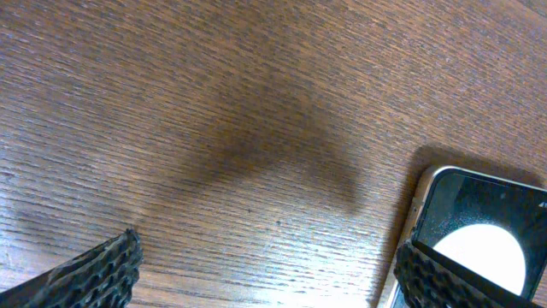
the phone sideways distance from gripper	right 9 cm
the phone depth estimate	12 cm
